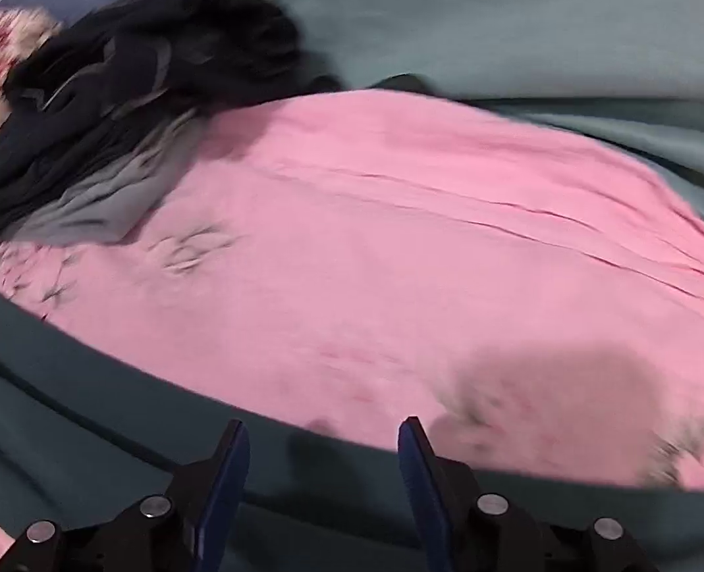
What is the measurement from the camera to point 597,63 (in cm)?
18.9

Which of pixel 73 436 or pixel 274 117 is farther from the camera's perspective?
pixel 274 117

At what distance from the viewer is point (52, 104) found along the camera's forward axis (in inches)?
8.81

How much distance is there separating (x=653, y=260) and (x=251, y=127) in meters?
0.277

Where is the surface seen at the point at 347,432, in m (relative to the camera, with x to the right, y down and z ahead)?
(-0.001, 0.056, 0.150)

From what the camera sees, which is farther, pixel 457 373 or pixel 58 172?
pixel 58 172

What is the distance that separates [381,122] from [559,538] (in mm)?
242

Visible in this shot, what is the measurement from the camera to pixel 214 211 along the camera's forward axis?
23.6 centimetres

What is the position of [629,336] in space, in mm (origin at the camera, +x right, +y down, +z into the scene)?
(137, 21, 164)

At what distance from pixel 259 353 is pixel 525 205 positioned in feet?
0.548

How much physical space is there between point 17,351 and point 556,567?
10.61 inches

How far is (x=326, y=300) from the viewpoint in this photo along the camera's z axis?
0.189m

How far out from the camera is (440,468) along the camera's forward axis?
3.52 inches

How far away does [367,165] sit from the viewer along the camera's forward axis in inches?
9.70

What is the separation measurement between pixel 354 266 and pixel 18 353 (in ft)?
0.669

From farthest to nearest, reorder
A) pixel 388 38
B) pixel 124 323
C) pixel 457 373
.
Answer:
pixel 388 38
pixel 124 323
pixel 457 373

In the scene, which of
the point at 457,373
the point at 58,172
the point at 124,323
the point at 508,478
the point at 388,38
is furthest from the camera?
the point at 388,38

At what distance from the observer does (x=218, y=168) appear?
26.3 cm

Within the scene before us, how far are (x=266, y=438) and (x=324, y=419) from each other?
0.025 meters

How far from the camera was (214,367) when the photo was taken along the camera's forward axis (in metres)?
0.171

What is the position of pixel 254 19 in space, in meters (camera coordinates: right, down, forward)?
(-0.057, -0.170, 0.210)

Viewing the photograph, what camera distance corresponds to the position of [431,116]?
237mm

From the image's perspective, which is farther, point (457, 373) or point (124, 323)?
point (124, 323)
